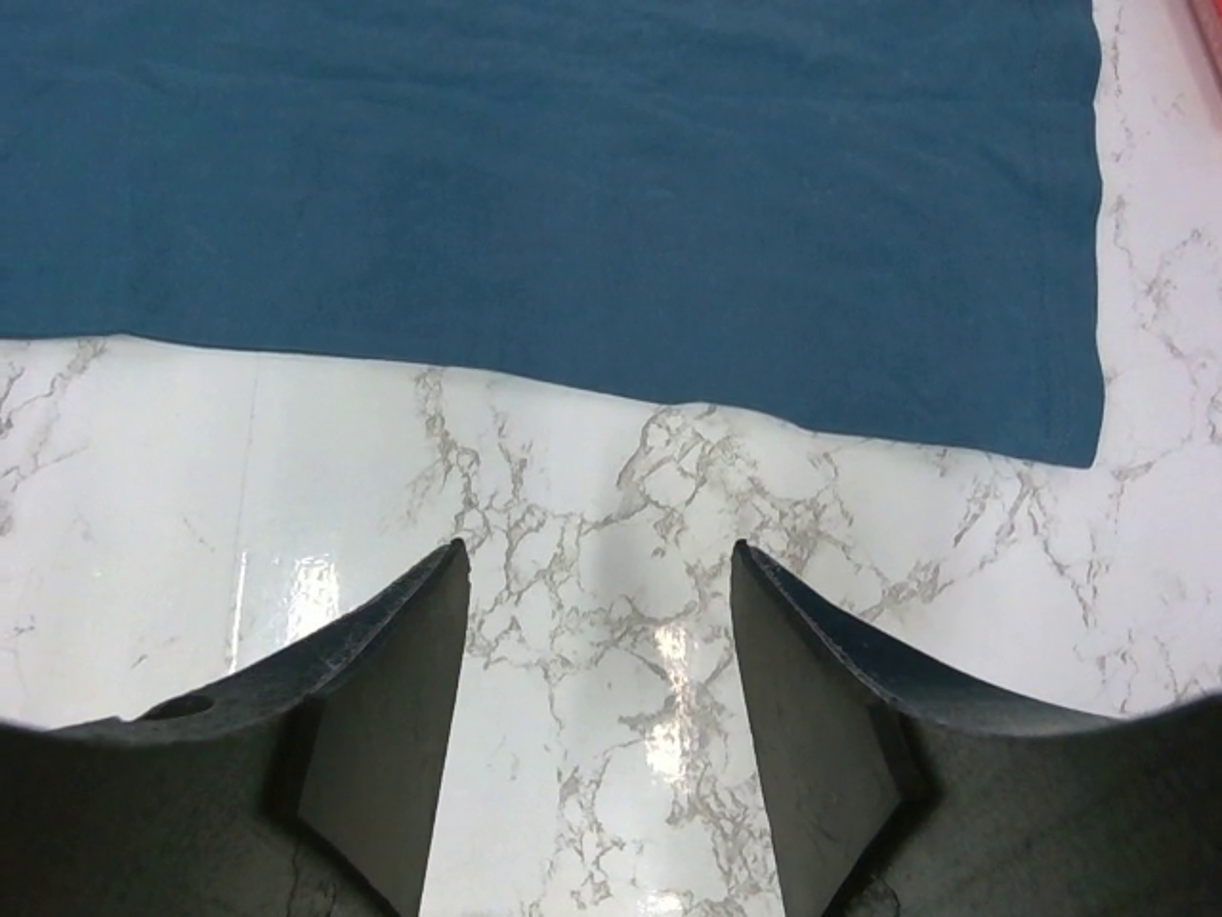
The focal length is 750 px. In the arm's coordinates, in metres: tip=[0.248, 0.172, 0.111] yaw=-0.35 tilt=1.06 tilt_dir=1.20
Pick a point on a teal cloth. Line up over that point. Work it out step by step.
Teal cloth: at (812, 214)
Going straight down, the gripper lands at: (591, 583)
Gap right in the picture ≈ 0.081 m
Gap up in the picture ≈ 0.132 m
Picture right, in the arm's axes = (cos(yaw), sin(yaw)) = (cos(-0.35), sin(-0.35)) = (0.939, -0.343)
Picture up, in the arm's axes = (-sin(yaw), cos(yaw)) = (0.343, 0.939)
Move = gap right × picture right + gap up × picture up = 0.081 × (0.939, -0.343) + 0.132 × (0.343, 0.939) = (0.121, 0.096) m
Target = tip + move = (0.248, 0.172) + (0.121, 0.096) = (0.369, 0.268) m
Distance to move = √(0.121² + 0.096²) = 0.154 m
Lined up before moving (within 0.02 m)? 0.154 ≥ 0.02, so no
